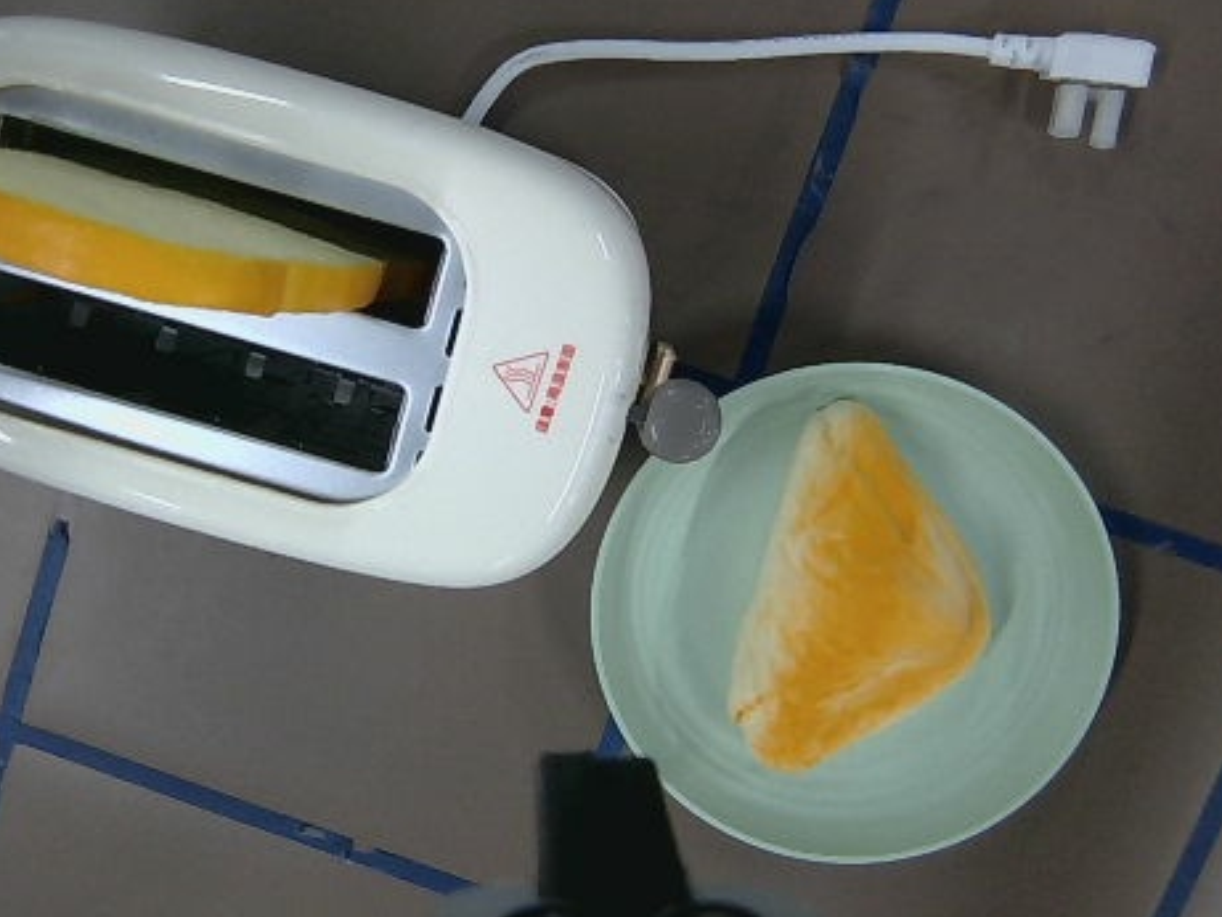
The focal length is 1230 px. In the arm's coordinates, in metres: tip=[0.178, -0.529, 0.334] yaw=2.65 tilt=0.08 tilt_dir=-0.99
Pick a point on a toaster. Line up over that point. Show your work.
Toaster: pixel (425, 438)
Where the gripper would land: (594, 469)
Error right in the image: about -0.046 m
Error up in the image: about 0.031 m
Image right, in the arm's axes = (cos(yaw), sin(yaw)) = (cos(2.65), sin(2.65)) = (-0.882, 0.472)
Image up, in the arm's axes = (-sin(yaw), cos(yaw)) = (-0.472, -0.882)
Move = error right * image right + error up * image up = -0.046 * (-0.882, 0.472) + 0.031 * (-0.472, -0.882) = (0.026, -0.049) m
Target = tip + move = (0.178, -0.529) + (0.026, -0.049) = (0.204, -0.578) m
Length of the move = sqrt(0.026^2 + (-0.049)^2) = 0.055 m
Lined up to begin with (within 0.02 m)? 0.055 >= 0.02, so no
